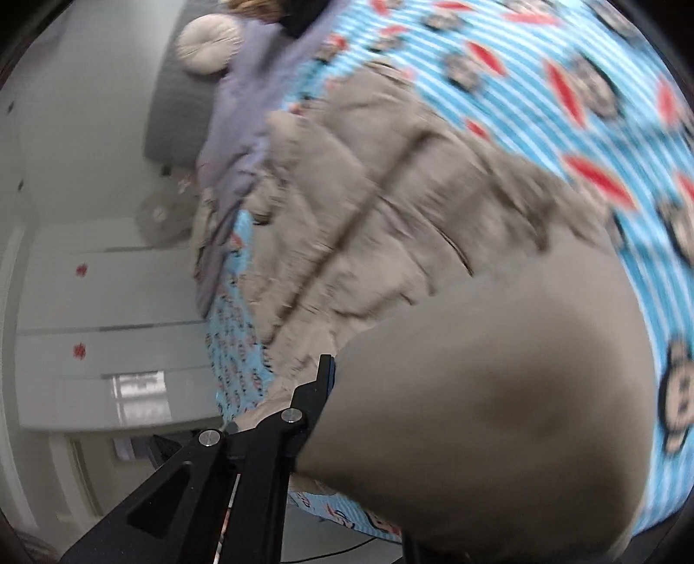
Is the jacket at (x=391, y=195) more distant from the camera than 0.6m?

no

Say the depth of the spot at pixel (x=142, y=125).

113.5cm

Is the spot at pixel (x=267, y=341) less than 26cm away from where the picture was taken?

no

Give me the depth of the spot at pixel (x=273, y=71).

54.0cm

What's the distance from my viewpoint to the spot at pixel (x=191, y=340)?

185.8cm

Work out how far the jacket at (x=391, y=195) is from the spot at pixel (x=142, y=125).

196.2cm

